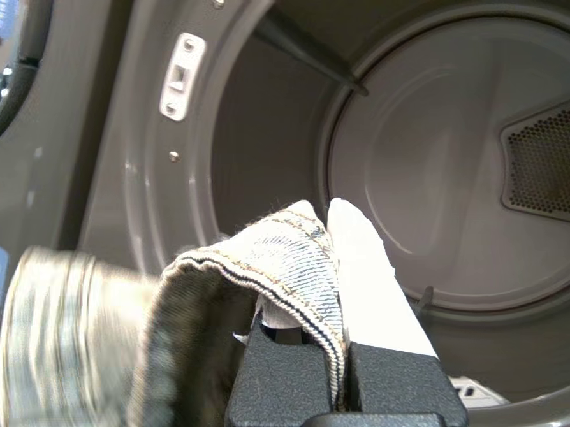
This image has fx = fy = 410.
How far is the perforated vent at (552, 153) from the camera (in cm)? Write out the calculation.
Real size ≈ 21.4 cm
Opposite edges: (552, 107), (554, 218)
Apparent size = √((554 − 552)² + (218 − 107)²) = 111 px
Depth = focal length × real size ÷ apparent size = 410 × 21.4 ÷ 111 = 79.0 cm
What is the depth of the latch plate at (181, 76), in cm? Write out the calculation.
Real size ≈ 8.1 cm
Opposite edges: (169, 118), (194, 35)
Apparent size = √((194 − 169)² + (118 − 35)²) = 87 px
Depth = focal length × real size ÷ apparent size = 410 × 8.1 ÷ 87 = 38.2 cm
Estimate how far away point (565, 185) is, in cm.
78.3
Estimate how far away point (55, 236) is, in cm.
55.3
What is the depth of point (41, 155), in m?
0.515
